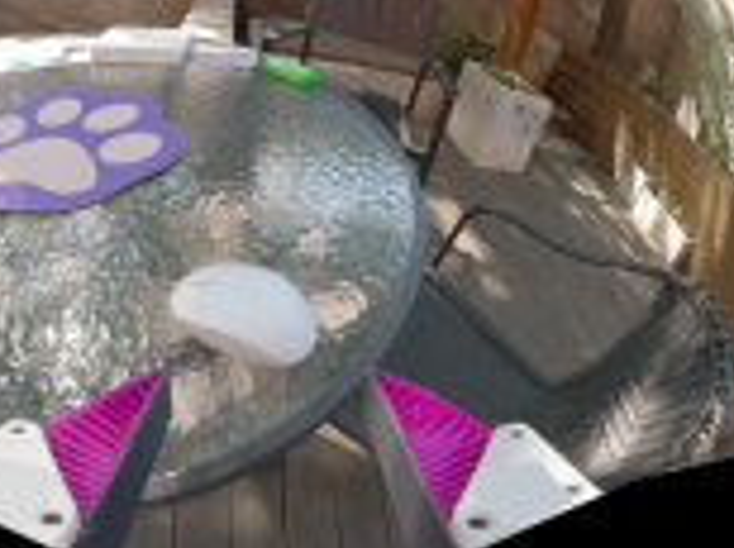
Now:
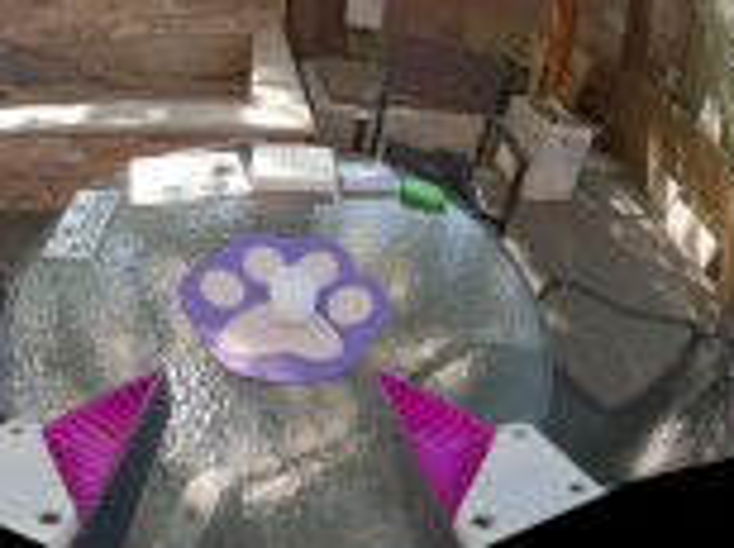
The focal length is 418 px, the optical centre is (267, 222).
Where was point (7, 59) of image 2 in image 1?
out of view
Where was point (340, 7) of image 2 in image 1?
out of view
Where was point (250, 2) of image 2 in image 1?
out of view
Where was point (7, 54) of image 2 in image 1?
out of view
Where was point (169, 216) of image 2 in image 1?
out of view
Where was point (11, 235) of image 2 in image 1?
out of view
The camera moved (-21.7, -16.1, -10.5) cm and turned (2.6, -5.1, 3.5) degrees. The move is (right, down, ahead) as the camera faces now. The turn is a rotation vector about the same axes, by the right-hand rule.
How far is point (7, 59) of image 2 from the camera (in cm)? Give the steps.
In image 1: out of view, so can't triangulate
Depth by eye: about 289.4 cm
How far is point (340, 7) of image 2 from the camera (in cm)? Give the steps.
In image 1: out of view, so can't triangulate
Depth by eye: about 316.6 cm
